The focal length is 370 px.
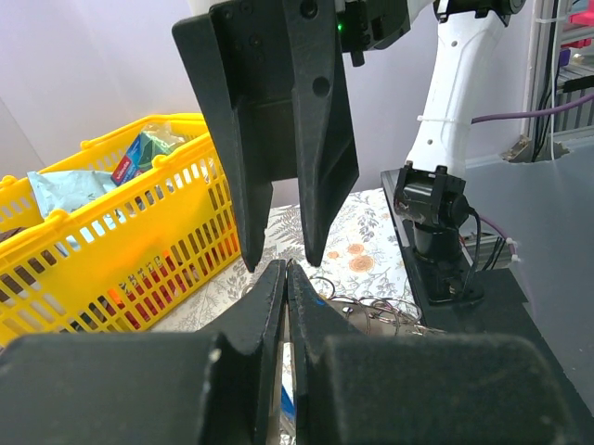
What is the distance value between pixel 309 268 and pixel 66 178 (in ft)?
1.536

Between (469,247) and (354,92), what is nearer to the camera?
(469,247)

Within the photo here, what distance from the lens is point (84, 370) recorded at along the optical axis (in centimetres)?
3.2

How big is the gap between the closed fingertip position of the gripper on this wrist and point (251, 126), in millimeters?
83

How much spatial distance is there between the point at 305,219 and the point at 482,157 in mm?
726

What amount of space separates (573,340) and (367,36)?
1.320 feet

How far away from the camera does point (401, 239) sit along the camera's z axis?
23.78 inches

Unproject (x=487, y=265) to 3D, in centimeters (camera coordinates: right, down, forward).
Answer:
(27.8, 5.6, 50.7)

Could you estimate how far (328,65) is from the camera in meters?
0.160

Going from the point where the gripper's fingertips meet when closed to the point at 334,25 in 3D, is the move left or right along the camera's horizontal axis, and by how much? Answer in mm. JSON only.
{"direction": "right", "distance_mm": 21}

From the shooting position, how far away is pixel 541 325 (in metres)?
0.414

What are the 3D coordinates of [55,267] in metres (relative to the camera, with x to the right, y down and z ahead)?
(-0.288, 0.051, 0.442)

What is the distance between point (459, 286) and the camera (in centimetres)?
47.7

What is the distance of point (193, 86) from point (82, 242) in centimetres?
36.4

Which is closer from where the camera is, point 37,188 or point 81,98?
point 37,188

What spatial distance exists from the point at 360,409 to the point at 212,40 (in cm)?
17.2

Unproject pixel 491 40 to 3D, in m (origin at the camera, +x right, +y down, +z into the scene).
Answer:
(0.237, -0.218, 0.422)

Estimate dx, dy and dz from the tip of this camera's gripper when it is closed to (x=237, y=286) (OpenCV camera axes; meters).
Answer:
(-0.087, 0.084, 0.467)

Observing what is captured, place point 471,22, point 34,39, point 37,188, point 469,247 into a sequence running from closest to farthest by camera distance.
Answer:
point 471,22 → point 469,247 → point 37,188 → point 34,39

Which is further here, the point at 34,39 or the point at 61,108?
the point at 61,108

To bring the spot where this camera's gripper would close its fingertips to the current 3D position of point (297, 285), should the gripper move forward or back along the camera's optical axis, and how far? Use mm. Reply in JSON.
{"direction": "back", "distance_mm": 33}

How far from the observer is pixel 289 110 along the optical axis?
0.194 metres

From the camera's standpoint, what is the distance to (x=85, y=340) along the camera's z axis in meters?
0.034

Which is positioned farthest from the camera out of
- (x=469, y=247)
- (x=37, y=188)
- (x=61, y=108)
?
(x=61, y=108)

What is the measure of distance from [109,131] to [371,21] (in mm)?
744

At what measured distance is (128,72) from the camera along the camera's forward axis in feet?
2.337

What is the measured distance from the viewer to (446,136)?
0.445 meters
